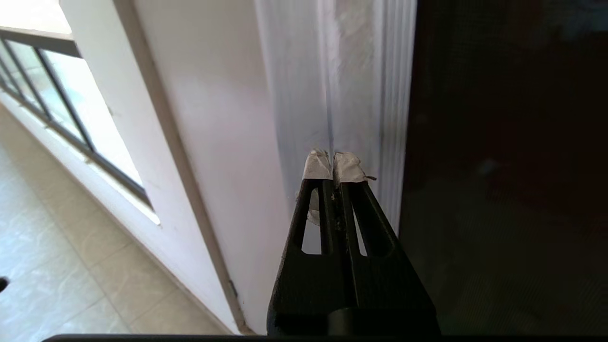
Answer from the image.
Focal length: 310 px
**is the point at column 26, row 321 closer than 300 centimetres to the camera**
Yes

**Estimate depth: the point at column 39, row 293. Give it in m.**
About 1.67 metres

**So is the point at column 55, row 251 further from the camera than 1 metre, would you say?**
Yes

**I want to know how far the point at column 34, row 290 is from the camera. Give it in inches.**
About 67 inches

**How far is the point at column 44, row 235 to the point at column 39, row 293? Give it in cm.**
About 52 centimetres

